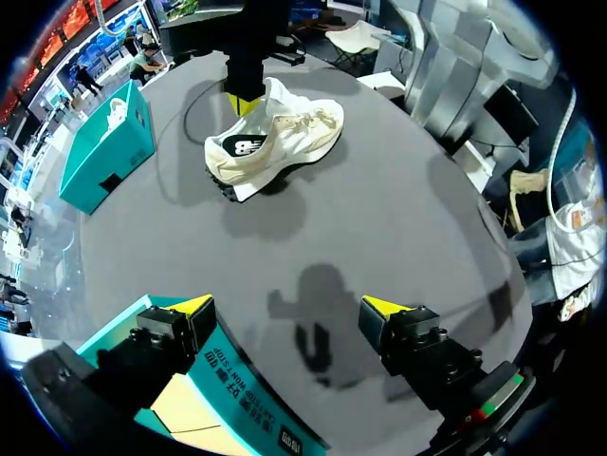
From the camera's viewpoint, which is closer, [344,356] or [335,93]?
[344,356]

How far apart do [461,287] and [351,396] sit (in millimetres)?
280

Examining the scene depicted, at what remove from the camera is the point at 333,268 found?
302mm

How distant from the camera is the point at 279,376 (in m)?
0.248

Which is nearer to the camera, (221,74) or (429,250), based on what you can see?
(429,250)

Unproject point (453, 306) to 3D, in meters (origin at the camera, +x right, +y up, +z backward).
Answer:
(0.290, -0.146, -0.265)

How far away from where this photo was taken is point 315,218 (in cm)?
32.9

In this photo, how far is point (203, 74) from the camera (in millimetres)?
531

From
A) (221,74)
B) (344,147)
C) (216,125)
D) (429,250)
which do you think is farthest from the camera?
(221,74)

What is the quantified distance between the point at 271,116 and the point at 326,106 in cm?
13.2

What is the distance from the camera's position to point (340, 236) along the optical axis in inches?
12.52

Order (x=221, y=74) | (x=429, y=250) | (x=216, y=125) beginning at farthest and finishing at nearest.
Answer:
(x=221, y=74), (x=216, y=125), (x=429, y=250)

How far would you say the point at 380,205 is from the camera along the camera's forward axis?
333 millimetres

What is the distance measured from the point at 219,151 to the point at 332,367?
357mm

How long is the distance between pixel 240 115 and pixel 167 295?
31.7cm

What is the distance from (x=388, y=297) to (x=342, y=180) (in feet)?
0.710

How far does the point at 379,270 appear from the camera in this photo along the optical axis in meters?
0.298

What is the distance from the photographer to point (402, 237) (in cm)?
31.3

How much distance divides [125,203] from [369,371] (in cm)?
61.9

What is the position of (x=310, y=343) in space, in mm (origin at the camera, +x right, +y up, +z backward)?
(20, -174, -266)

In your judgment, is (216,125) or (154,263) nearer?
(154,263)

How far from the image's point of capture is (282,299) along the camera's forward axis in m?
0.289

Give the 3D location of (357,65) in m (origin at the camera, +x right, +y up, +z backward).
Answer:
(0.668, 1.802, -1.615)
